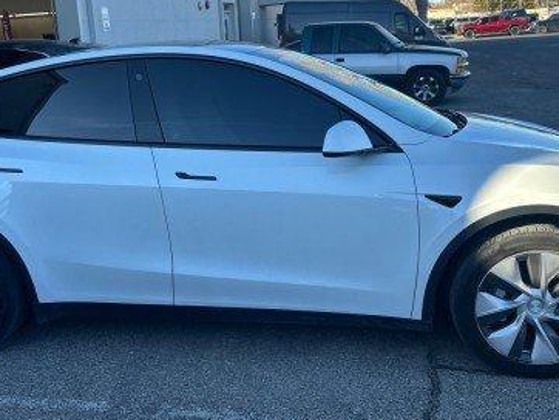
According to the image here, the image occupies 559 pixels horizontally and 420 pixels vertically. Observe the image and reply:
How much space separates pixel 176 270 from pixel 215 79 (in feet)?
3.33

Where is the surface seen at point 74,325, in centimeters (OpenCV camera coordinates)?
(-126, 71, 427)

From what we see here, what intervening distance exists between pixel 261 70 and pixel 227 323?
4.34 ft

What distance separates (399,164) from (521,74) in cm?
1874

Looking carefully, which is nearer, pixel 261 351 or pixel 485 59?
pixel 261 351

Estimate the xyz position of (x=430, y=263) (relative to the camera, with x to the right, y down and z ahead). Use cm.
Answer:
(71, 25, 340)

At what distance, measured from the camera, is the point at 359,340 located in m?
3.96

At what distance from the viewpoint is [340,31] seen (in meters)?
14.0

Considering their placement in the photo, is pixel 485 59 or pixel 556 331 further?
pixel 485 59

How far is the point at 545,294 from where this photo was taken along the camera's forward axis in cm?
337

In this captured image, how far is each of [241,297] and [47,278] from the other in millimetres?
1064

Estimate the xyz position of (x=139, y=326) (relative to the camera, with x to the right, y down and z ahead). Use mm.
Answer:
(-848, 705, 4239)

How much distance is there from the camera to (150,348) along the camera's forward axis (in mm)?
3951

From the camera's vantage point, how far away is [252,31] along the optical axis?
32.6m

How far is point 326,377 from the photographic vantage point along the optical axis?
11.7ft

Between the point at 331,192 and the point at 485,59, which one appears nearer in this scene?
the point at 331,192

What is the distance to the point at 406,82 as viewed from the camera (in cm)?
1401

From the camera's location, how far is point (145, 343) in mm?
4010

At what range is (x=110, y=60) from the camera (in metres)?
3.72

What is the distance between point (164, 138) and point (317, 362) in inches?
55.5

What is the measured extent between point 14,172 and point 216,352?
4.80 ft
